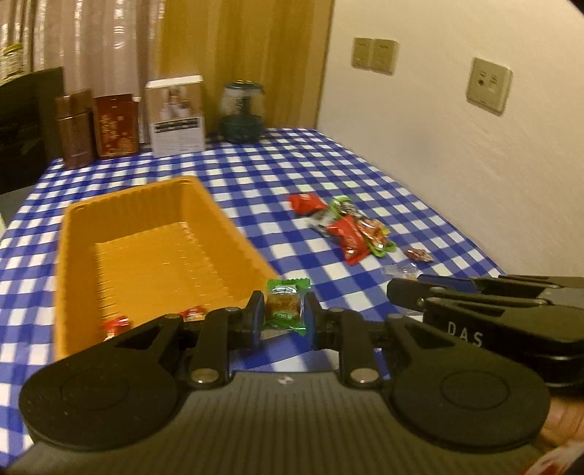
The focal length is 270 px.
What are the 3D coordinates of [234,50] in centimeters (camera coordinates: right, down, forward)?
(-14.2, -51.1, 64.3)

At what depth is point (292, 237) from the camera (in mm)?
405

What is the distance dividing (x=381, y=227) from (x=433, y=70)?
0.36m

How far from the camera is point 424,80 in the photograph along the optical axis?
461 mm

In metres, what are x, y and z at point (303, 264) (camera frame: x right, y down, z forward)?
(0.026, 0.044, 0.360)

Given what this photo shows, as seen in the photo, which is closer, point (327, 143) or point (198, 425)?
point (198, 425)

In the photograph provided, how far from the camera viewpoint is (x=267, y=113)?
80.3 centimetres

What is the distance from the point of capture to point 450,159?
458 millimetres

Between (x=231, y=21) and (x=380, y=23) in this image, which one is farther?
(x=231, y=21)

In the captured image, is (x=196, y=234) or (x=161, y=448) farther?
(x=196, y=234)

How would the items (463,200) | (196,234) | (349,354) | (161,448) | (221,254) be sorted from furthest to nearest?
(463,200)
(196,234)
(221,254)
(349,354)
(161,448)

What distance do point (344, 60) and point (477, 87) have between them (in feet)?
1.46

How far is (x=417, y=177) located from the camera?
1.806 ft

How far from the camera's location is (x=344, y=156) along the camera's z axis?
2.310ft

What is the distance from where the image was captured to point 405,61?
0.49 metres

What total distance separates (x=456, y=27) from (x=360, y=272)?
0.51m

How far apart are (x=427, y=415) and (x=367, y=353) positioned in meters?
0.03

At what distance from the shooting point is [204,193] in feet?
1.20

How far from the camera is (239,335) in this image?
9.4 centimetres

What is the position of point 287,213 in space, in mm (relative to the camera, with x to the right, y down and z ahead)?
(5, -29, 455)

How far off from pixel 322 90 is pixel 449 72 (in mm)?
494

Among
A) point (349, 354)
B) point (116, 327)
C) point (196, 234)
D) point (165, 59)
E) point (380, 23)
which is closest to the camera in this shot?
point (349, 354)

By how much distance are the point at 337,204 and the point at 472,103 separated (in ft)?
1.09
